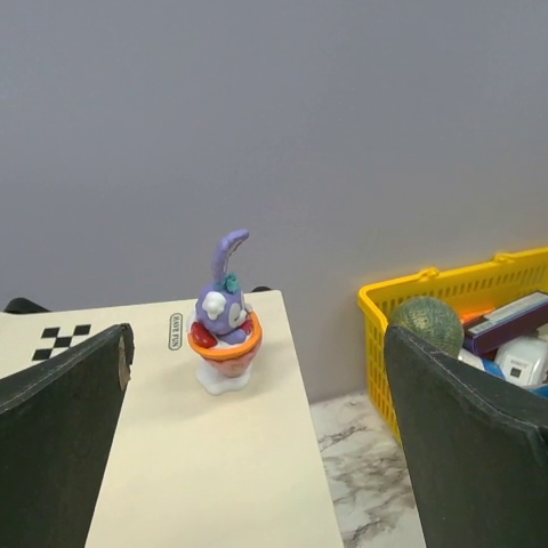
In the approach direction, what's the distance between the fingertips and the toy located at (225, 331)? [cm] 6.9 cm.
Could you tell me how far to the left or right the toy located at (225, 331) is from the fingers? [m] 0.024 m left.
